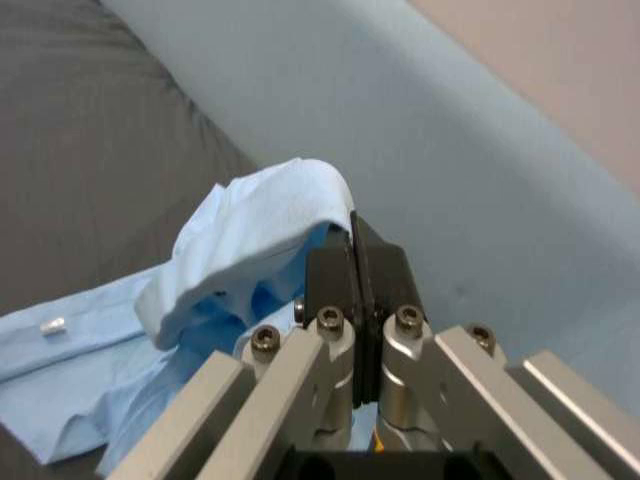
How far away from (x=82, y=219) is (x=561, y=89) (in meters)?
0.82

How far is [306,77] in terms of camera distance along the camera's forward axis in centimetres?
65.1

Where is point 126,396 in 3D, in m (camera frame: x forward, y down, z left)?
(0.425, 0.151, 0.250)

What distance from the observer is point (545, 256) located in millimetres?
537

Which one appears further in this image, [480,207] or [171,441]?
[480,207]

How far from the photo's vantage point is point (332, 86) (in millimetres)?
630

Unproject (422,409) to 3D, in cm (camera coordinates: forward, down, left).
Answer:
(9.1, 3.5, -2.9)

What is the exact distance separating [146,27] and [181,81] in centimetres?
14.0

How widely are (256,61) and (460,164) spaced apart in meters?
0.44

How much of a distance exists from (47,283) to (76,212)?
0.11m

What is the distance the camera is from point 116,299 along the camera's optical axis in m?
0.49

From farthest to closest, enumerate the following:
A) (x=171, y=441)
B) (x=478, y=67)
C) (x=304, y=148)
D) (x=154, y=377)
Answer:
(x=304, y=148)
(x=478, y=67)
(x=154, y=377)
(x=171, y=441)

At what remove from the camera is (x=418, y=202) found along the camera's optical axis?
2.027 feet

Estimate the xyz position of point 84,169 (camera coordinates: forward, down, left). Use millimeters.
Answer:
(584, -99, 419)

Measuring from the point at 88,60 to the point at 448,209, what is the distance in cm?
80.7

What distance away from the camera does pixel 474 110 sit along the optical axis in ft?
1.73

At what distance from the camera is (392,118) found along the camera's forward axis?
0.59m

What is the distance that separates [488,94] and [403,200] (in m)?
0.19

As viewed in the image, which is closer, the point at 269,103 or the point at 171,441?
the point at 171,441

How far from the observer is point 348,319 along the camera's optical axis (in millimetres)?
95

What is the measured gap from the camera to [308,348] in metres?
0.08

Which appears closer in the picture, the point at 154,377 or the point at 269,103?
the point at 154,377

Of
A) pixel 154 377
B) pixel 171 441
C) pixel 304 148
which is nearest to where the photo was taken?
pixel 171 441
